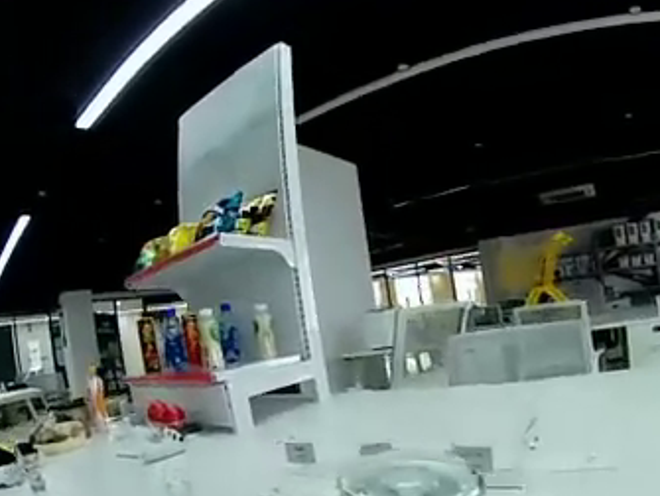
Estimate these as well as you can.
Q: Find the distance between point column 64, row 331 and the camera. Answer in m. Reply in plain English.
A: Roughly 7.3m from the viewpoint.
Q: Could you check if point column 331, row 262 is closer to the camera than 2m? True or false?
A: False.
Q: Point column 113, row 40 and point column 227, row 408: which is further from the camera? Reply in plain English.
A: Point column 113, row 40 is more distant.
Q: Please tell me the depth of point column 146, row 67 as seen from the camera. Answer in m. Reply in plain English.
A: Its depth is about 2.1m.
